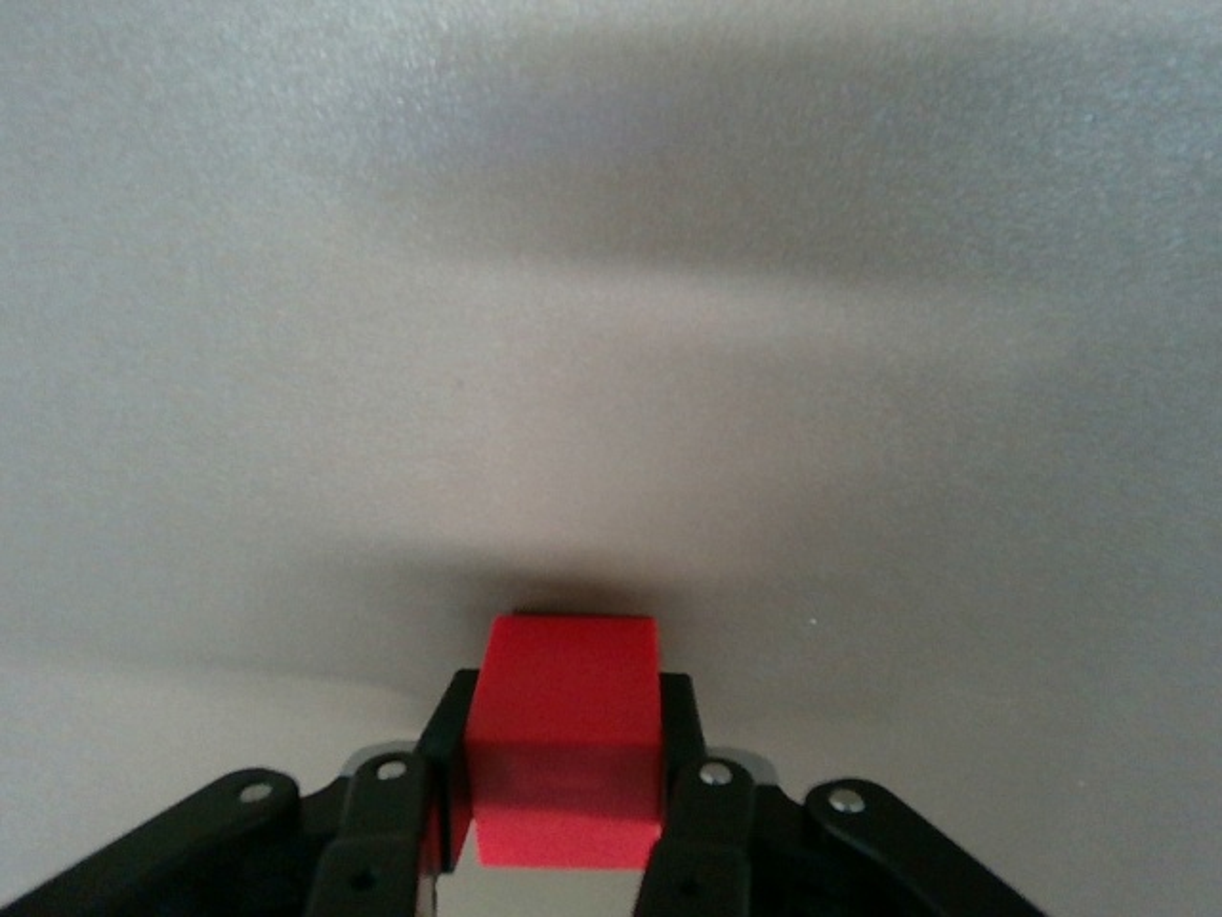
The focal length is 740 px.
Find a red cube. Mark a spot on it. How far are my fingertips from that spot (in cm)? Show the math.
Where the fingertips would meet: pixel (570, 746), depth ≈ 16.4 cm
Red cube: pixel (566, 736), depth ≈ 13.1 cm
Ahead = object depth - fingertip depth = 13.1 - 16.4 = -3.3 cm
Right of the fingertips ≈ 0.1 cm
Down from the fingertips ≈ -1.5 cm
Distance = √(ahead² + right² + down²) = √((-3.3)² + 0.1² + (-1.5)²) = 3.6 cm
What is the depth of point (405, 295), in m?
0.128
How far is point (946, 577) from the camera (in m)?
0.141
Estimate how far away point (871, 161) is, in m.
0.113
